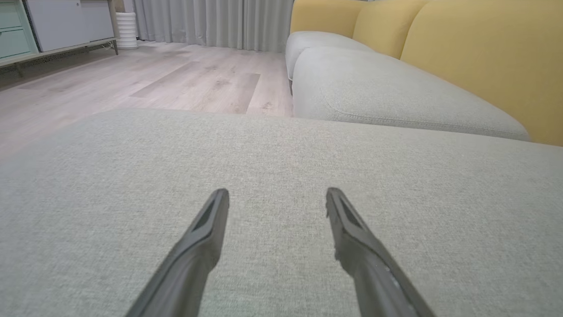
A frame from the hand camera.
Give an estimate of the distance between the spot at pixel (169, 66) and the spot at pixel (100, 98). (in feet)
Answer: 3.1 ft.
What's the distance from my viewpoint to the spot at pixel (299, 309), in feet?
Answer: 0.5 ft.
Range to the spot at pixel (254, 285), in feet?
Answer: 0.5 ft.
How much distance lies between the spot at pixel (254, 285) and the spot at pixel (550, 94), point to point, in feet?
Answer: 3.0 ft.
